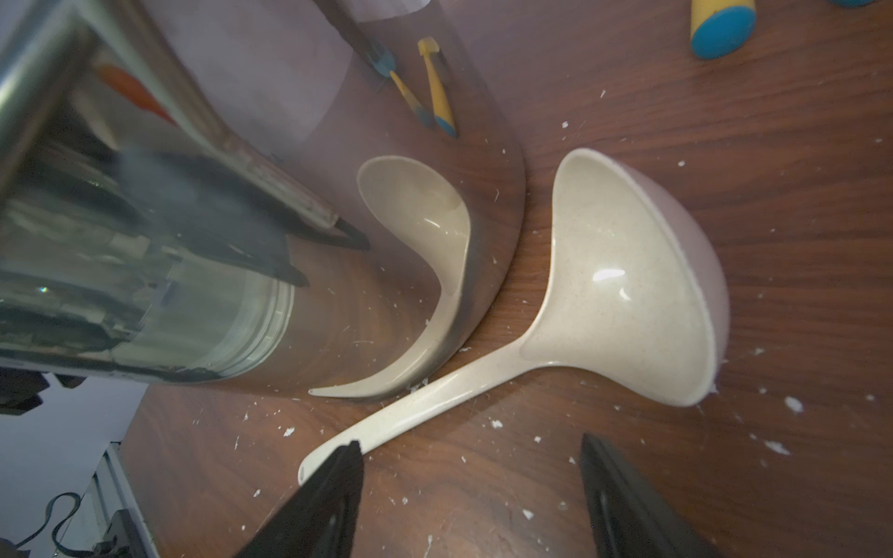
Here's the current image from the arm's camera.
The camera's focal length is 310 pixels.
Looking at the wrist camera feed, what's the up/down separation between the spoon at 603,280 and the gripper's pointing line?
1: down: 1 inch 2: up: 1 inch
2
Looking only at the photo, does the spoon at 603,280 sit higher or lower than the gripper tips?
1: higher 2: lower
1
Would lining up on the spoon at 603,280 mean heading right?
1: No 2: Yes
2
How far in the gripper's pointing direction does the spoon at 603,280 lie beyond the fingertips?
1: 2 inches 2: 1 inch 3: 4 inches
1
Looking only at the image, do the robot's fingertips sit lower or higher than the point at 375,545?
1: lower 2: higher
2
